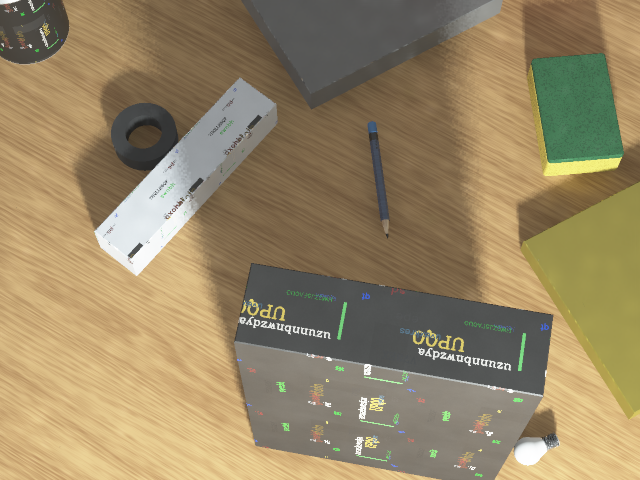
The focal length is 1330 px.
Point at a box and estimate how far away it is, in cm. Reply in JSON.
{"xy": [387, 373], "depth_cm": 81.1}
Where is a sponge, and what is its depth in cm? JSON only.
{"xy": [574, 114], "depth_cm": 114.2}
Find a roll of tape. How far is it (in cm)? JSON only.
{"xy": [136, 120], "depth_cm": 116.3}
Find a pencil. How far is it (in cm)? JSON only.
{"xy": [379, 176], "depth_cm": 114.9}
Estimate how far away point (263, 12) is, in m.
1.183
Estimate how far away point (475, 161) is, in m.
1.162
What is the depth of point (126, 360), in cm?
109.6
